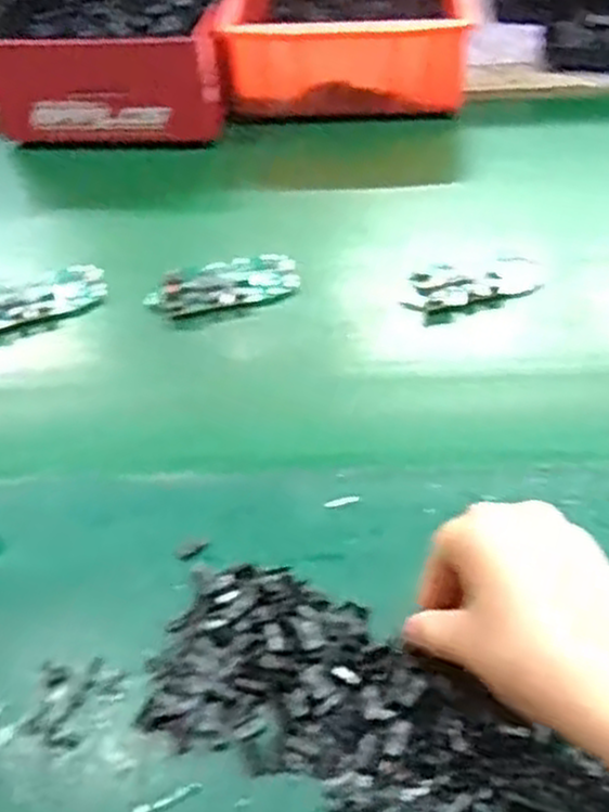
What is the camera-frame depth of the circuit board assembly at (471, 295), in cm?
59.1
